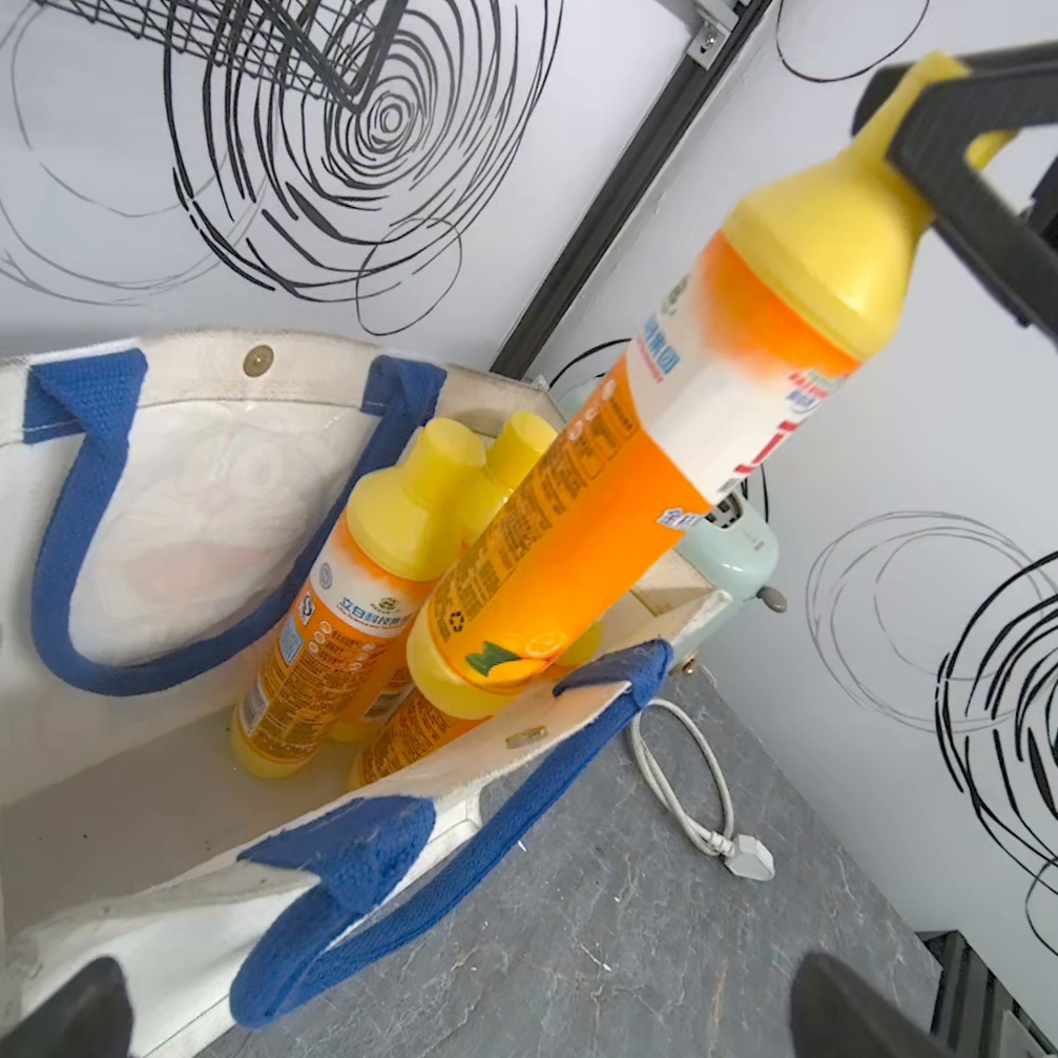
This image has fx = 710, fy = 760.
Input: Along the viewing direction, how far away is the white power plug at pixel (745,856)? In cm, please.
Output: About 57.3 cm
